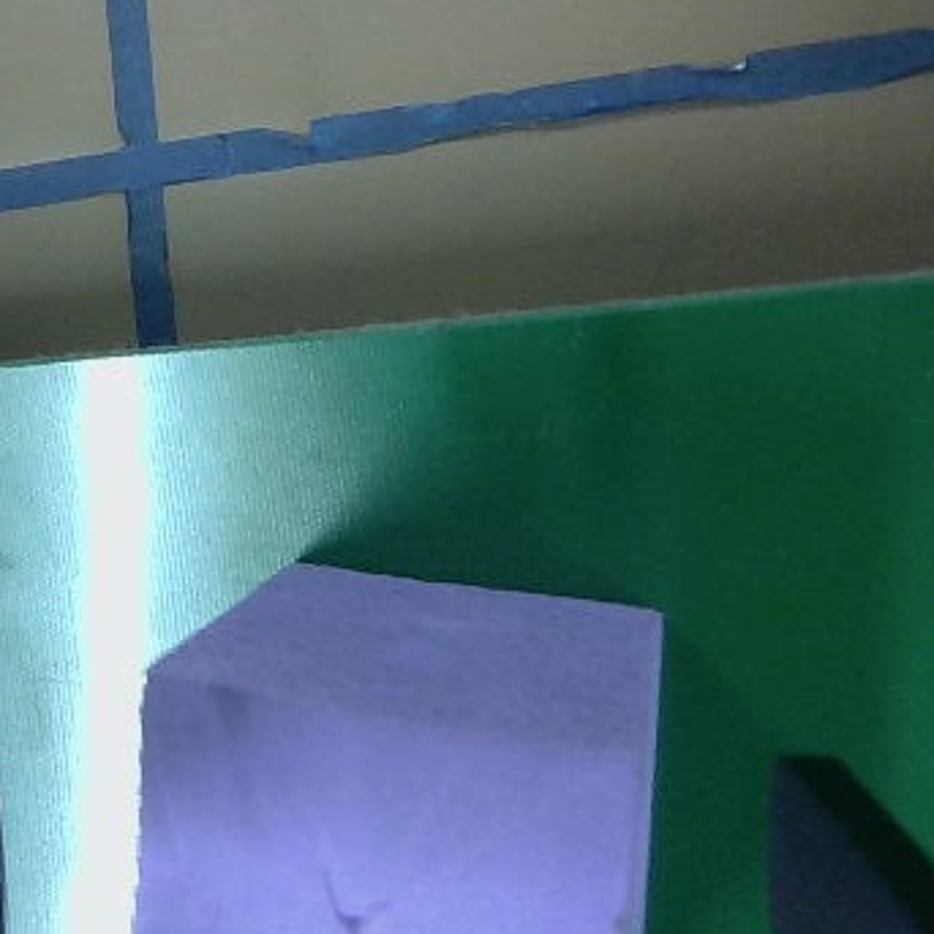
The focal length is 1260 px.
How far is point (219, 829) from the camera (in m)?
0.153
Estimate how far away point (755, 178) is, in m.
0.249
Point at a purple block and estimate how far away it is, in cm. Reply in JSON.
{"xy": [401, 769], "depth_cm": 14.5}
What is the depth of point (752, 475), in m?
0.185
